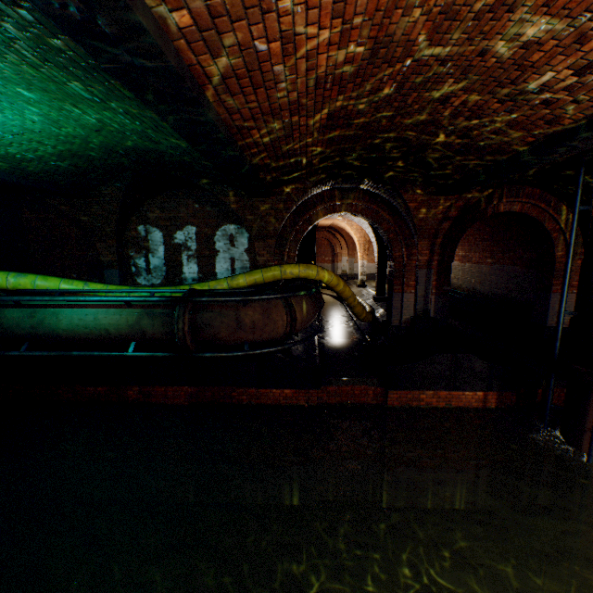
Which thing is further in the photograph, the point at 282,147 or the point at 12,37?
the point at 282,147

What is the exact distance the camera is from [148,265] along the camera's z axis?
31.9 feet

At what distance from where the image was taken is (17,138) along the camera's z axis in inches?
192

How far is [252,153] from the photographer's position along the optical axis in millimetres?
4898

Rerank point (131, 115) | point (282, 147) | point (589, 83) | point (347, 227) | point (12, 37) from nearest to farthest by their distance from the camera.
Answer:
point (12, 37), point (589, 83), point (131, 115), point (282, 147), point (347, 227)

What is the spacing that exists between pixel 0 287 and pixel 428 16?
8.86 m

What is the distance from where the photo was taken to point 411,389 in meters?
7.64

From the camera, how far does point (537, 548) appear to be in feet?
24.9

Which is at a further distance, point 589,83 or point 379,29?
point 589,83

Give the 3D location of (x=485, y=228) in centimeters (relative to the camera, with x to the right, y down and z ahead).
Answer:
(849, -305, 1328)

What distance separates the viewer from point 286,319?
240 inches

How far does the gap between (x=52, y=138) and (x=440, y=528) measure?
40.4 ft

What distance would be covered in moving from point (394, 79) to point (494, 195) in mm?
7418

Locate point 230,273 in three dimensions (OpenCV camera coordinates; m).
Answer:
(-2.16, -0.74, 9.67)

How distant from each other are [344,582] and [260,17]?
33.6ft

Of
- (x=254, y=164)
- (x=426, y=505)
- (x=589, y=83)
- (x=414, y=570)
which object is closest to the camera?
(x=589, y=83)

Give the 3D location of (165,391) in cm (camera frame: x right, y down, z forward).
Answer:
(-353, 256, 798)

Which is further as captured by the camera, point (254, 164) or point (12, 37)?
point (254, 164)

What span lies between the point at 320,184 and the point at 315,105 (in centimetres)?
448

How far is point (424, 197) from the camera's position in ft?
26.6

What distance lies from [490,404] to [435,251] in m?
4.48

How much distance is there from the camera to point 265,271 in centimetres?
793

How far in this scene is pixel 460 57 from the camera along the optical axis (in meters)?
2.94
